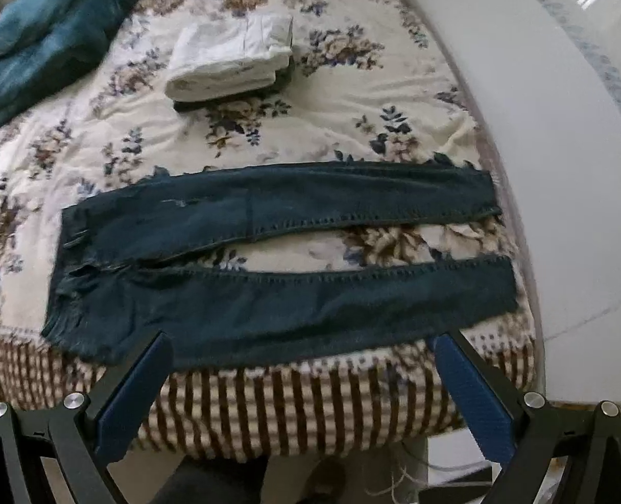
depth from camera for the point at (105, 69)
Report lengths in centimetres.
60.3 centimeters

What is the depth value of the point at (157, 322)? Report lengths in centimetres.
41.2 centimeters

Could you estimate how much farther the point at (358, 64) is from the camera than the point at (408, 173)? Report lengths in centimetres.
8.2 centimeters

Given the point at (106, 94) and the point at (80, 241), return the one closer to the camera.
the point at (80, 241)

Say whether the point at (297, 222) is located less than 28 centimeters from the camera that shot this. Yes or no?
no

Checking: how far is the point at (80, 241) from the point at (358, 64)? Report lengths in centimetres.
63.2 centimeters

